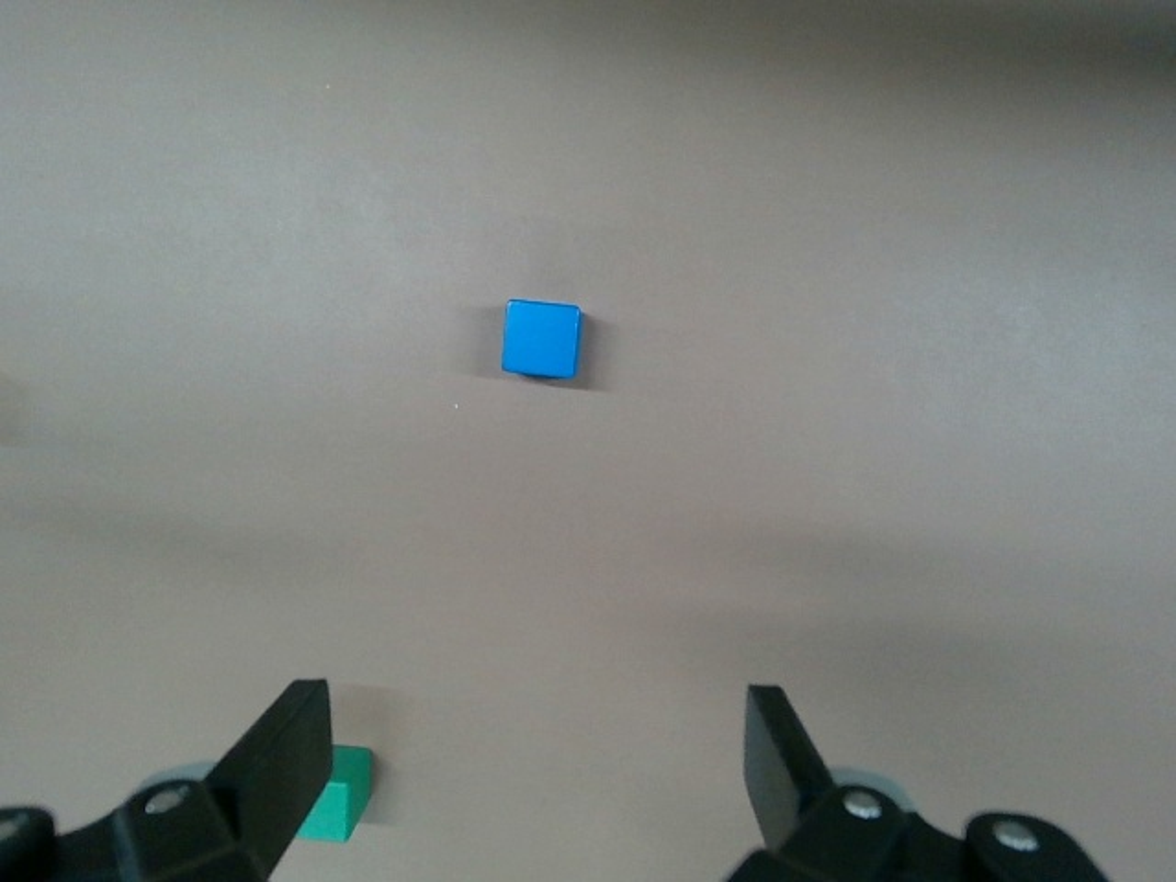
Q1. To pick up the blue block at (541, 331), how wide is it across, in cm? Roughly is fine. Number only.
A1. 5

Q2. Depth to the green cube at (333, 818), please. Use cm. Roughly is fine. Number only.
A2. 53

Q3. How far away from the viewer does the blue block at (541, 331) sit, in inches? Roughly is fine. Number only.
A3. 19

